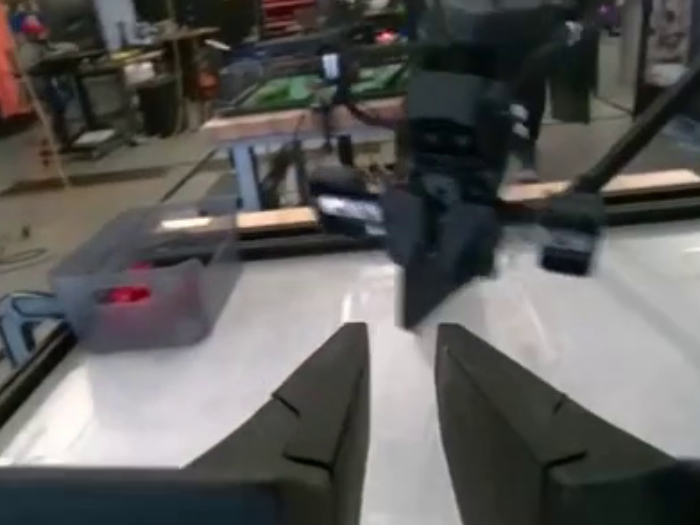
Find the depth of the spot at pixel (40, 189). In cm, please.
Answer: 444.5 centimeters from the camera.
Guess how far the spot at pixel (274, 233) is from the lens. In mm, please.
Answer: 721 millimeters.
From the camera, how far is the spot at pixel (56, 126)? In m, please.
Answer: Somewhere near 4.648 meters.
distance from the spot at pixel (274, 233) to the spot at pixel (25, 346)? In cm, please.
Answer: Roughly 29.6 centimeters.
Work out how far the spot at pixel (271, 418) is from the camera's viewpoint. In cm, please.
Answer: The depth is 6.9 centimeters.
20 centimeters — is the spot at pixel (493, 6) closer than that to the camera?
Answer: no
